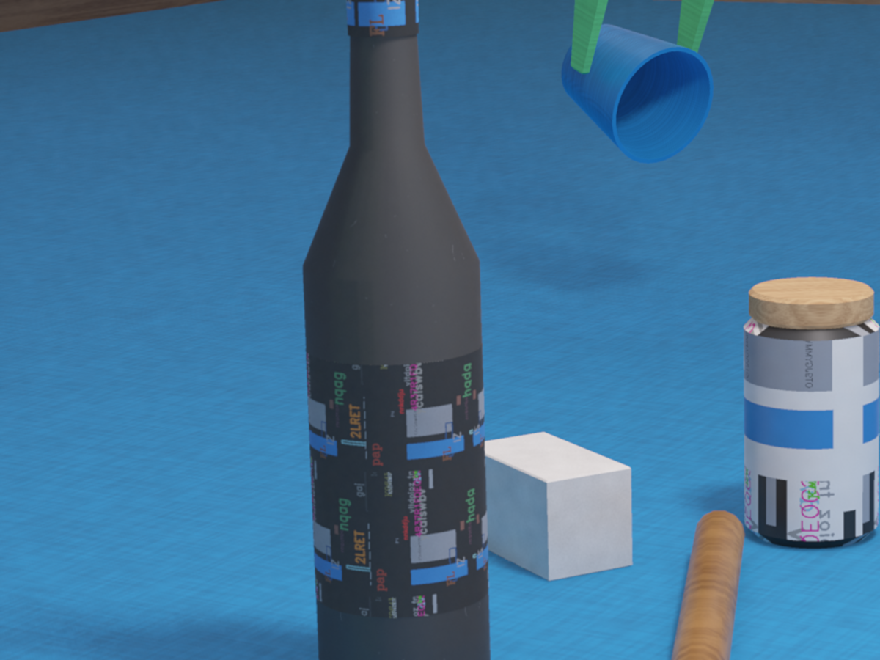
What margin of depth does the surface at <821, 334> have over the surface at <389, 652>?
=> about 0.19m
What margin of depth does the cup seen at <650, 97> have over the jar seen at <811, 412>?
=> about 0.58m
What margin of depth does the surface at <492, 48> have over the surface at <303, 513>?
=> about 2.43m
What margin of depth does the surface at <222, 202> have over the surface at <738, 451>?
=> about 0.97m
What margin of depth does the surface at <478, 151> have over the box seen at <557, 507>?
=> about 1.50m
